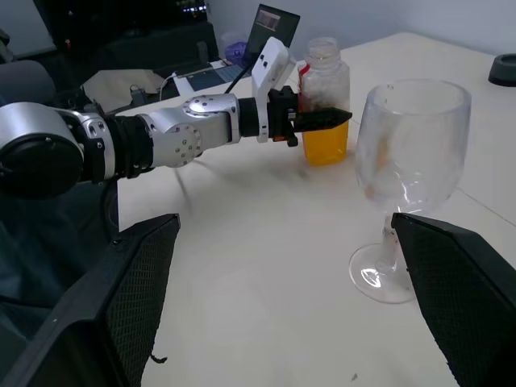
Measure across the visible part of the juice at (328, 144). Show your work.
True size ~ 5.8 cm
Endpoints: (304, 151), (347, 140)
Size in the image = sqrt((347 - 304)**2 + (151 - 140)**2) = 44 px
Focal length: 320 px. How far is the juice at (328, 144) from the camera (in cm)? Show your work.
Distance from the camera = focal length * true size / size in the image = 320 * 5.8 / 44 = 42.2 cm
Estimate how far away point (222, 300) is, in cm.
30.1
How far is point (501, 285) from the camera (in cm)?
6.1
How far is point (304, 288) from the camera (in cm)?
29.7
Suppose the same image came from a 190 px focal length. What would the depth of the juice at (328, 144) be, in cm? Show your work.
Distance from the camera = focal length * true size / size in the image = 190 * 5.8 / 44 = 25.0 cm
